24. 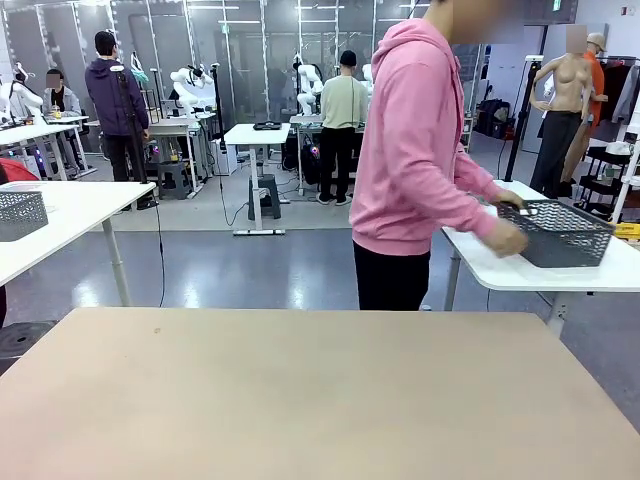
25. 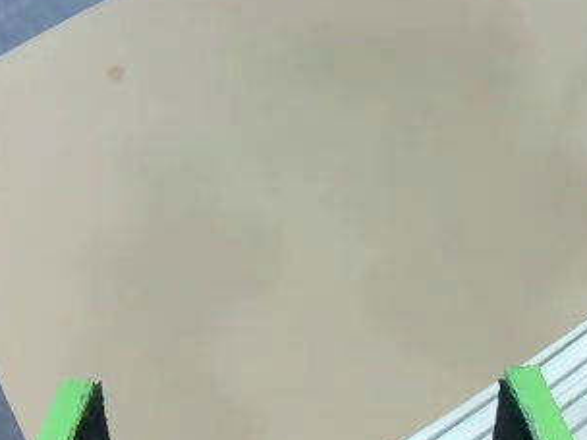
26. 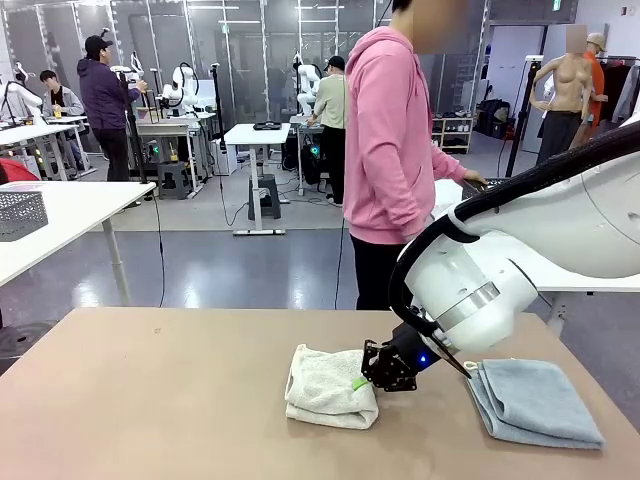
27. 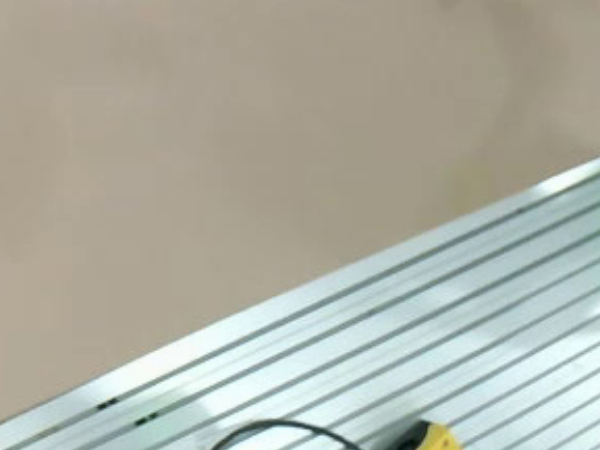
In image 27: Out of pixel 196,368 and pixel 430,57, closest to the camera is pixel 430,57.
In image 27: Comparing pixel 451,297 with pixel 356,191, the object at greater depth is pixel 451,297.
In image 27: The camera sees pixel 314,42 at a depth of 0.58 m.
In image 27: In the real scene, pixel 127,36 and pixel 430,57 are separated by 0.24 m, point to point.
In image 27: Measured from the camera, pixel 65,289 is 0.53 m away.
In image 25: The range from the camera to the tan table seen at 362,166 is 0.73 m.
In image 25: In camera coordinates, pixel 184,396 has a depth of 0.66 m.
